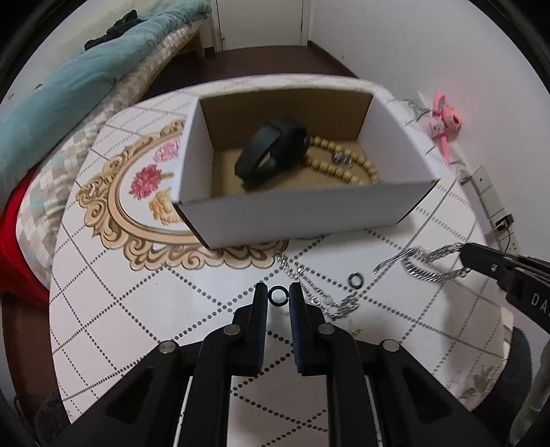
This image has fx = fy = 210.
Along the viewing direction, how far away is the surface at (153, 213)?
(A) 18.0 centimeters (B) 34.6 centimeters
(A)

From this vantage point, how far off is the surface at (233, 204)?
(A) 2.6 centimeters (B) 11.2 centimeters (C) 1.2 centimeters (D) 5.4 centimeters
(B)

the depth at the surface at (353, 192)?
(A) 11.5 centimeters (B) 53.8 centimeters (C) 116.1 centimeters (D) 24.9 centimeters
(A)

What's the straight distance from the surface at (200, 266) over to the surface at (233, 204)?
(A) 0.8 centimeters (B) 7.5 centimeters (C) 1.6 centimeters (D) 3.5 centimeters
(B)

